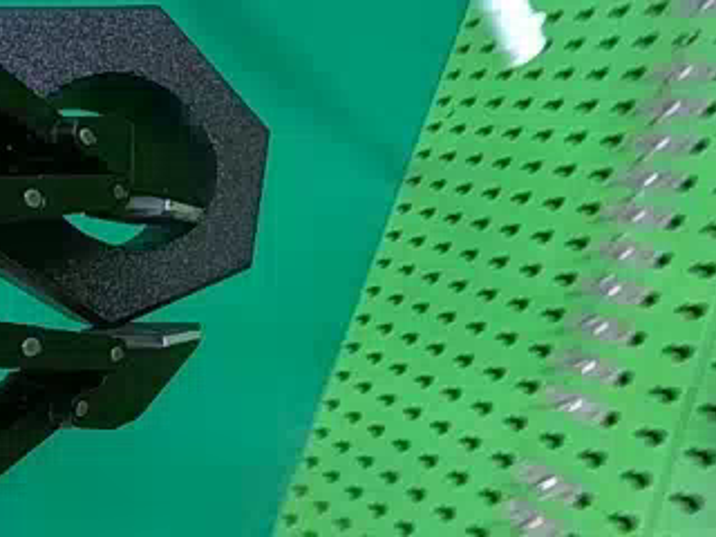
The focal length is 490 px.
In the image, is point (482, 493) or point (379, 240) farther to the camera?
point (379, 240)

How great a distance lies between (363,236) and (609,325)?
0.404 m

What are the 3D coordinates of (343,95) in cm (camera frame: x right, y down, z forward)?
(-2.0, -25.6, 71.9)

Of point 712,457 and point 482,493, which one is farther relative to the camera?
point 482,493

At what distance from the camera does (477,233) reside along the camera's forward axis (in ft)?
2.357

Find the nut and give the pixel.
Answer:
(236, 168)

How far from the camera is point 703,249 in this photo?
1.726 ft

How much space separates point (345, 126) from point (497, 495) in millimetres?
562

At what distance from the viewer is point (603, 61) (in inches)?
26.15

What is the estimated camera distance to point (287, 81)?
65.1 cm

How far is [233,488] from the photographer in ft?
2.503

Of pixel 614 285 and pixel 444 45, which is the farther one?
pixel 444 45

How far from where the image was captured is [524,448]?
595 mm

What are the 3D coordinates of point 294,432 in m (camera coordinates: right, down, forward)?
(-0.104, 0.272, 0.807)

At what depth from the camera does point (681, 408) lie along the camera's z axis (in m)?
0.501

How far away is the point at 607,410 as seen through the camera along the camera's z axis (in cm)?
54.7

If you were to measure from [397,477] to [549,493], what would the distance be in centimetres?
23.3

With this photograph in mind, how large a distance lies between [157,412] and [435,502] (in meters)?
0.396
